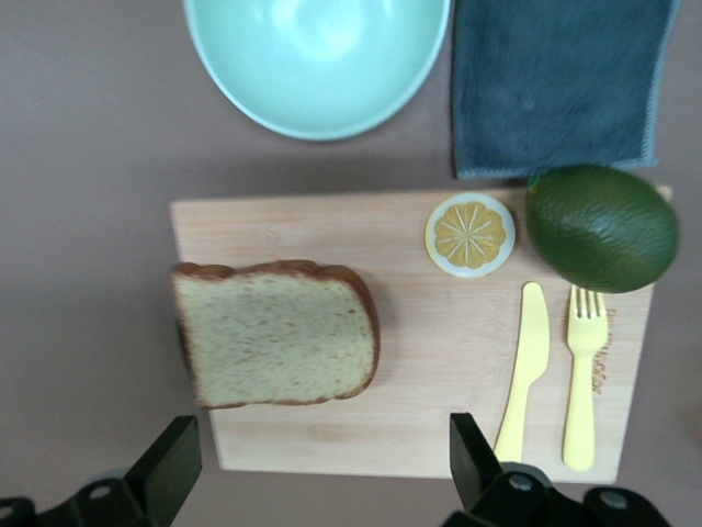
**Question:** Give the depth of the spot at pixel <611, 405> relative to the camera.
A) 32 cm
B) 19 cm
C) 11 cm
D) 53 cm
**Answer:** A

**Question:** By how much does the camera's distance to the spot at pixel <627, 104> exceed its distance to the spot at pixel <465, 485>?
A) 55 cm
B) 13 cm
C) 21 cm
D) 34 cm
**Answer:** B

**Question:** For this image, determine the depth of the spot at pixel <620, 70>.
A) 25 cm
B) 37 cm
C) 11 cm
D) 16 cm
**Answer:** A

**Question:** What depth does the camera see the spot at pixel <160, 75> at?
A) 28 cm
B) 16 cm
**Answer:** A

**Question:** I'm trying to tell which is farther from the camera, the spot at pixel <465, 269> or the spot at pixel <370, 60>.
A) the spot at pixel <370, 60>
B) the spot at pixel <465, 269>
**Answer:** B

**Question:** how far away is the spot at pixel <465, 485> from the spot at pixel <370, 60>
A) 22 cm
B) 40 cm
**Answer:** A

